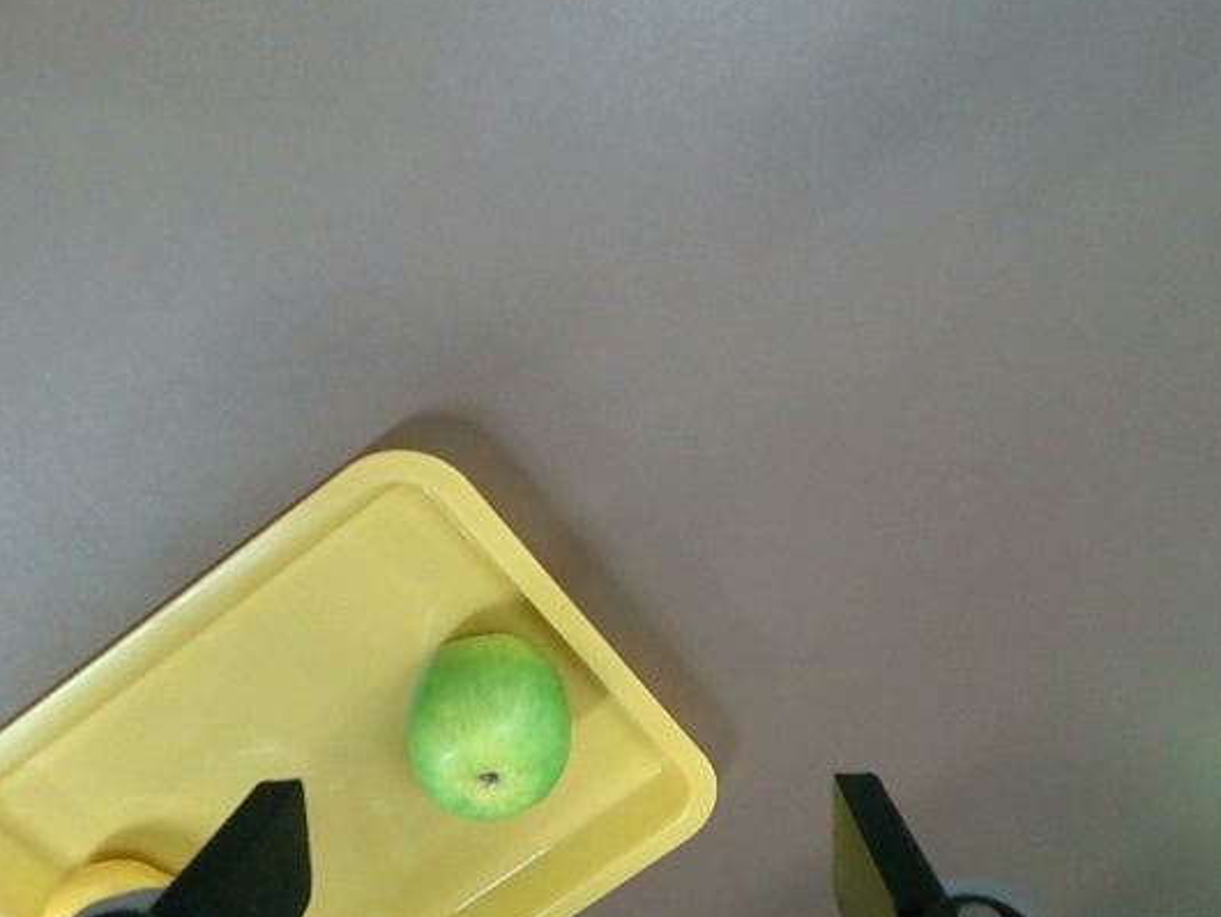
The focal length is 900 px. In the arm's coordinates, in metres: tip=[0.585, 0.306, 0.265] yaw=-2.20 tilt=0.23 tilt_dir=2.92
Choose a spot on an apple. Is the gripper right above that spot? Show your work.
Apple: pixel (489, 708)
Going straight down, the gripper lands at: (545, 413)
Error right in the image ≈ -0.030 m
Error up in the image ≈ -0.115 m
Image right, in the arm's axes = (cos(yaw), sin(yaw)) = (cos(-2.20), sin(-2.20)) = (-0.589, -0.808)
Image up, in the arm's axes = (-sin(yaw), cos(yaw)) = (0.808, -0.589)
Move = error right · image right + error up · image up = -0.030 · (-0.589, -0.808) + (-0.115) · (0.808, -0.589) = (-0.075, 0.092) m
New position = tip + move = (0.585, 0.306) + (-0.075, 0.092) = (0.510, 0.398) m
Length of the move = √((-0.075)² + 0.092²) = 0.119 m
Lined up (within 0.02 m)? 0.119 ≥ 0.02, so no
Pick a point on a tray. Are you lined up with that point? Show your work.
Tray: pixel (272, 671)
Going straight down, the gripper lands at: (545, 413)
Error right in the image ≈ -0.140 m
Error up in the image ≈ -0.125 m
Image right, in the arm's axes = (cos(yaw), sin(yaw)) = (cos(-2.20), sin(-2.20)) = (-0.589, -0.808)
Image up, in the arm's axes = (-sin(yaw), cos(yaw)) = (0.808, -0.589)
Move = error right · image right + error up · image up = -0.140 · (-0.589, -0.808) + (-0.125) · (0.808, -0.589) = (-0.019, 0.187) m
New position = tip + move = (0.585, 0.306) + (-0.019, 0.187) = (0.566, 0.493) m
Length of the move = √((-0.019)² + 0.187²) = 0.188 m
Lined up (within 0.02 m)? 0.188 ≥ 0.02, so no
